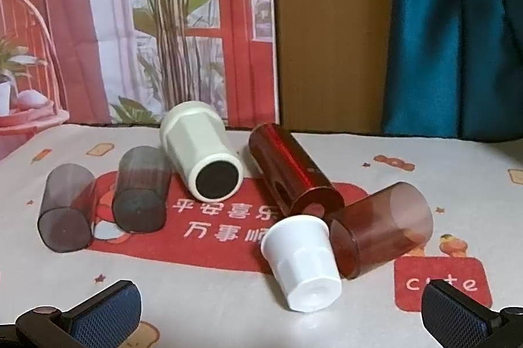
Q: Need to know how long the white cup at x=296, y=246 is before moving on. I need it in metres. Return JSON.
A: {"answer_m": 0.08}
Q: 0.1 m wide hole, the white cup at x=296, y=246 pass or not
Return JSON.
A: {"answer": true}
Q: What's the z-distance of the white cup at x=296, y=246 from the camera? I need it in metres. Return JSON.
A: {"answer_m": 0.36}
